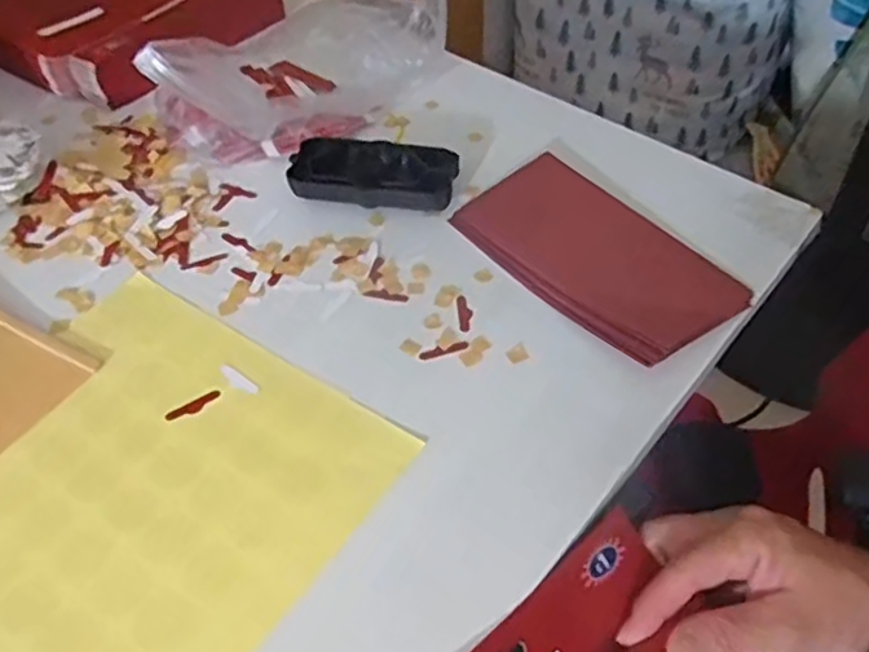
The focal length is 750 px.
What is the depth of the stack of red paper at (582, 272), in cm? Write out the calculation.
Edges: (490, 188), (705, 334)
True span ~ 16.6 cm
Apparent span = sqrt((705 - 490)**2 + (334 - 188)**2) = 260 px
Depth = focal length * true span / apparent span = 750 * 16.6 / 260 = 47.9 cm
